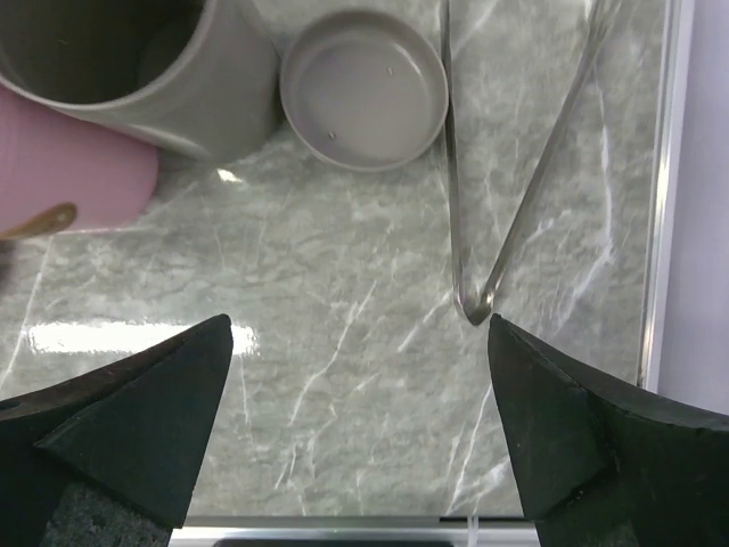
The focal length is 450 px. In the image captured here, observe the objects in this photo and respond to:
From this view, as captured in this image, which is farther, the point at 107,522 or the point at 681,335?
the point at 681,335

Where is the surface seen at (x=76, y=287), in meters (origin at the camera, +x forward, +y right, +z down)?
(0.335, -0.224, 0.013)

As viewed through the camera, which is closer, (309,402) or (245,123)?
(245,123)

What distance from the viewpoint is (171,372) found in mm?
107

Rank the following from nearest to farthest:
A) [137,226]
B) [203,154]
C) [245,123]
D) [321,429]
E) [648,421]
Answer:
[648,421]
[245,123]
[203,154]
[137,226]
[321,429]

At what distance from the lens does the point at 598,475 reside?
0.076 metres

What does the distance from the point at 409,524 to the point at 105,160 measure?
13.58 inches

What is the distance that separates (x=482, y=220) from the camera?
1.110ft

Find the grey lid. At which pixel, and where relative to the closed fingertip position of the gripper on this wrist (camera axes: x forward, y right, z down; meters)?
[362,89], offset (0.171, -0.002, -0.149)

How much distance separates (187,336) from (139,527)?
0.046 metres

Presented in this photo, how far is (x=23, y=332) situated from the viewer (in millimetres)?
338

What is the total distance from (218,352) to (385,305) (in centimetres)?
21.3

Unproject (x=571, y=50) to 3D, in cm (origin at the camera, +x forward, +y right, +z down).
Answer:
(32.6, 14.6, -16.2)

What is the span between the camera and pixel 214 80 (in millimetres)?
203

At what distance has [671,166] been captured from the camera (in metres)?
0.340

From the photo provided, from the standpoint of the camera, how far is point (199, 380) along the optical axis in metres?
0.124

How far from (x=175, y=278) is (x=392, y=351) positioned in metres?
0.173

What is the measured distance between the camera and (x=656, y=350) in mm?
355
